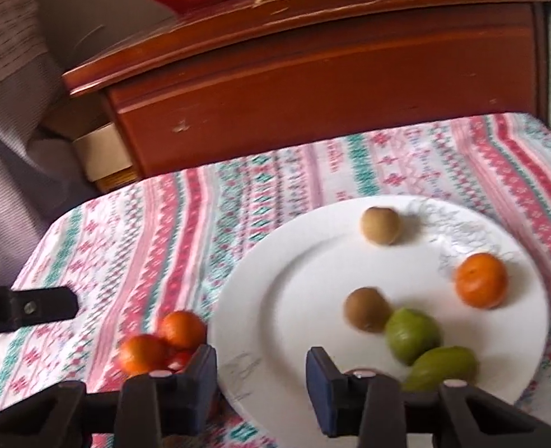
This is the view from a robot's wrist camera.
How much further from the lens than the small orange tangerine at (480, 280) is the spot at pixel (213, 256), in m? Return JSON.
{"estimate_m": 0.122}

How much further from the lens than the spot at pixel (433, 198) is the spot at pixel (349, 146), in m? Return JSON.
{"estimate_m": 0.094}

How much further from the lens than the spot at pixel (29, 348) is the spot at pixel (419, 122), in m? Return JSON.
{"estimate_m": 0.091}

Next, the distance between the small orange tangerine at (480, 280) and the spot at pixel (191, 224). [m] Return JSON.
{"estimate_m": 0.255}

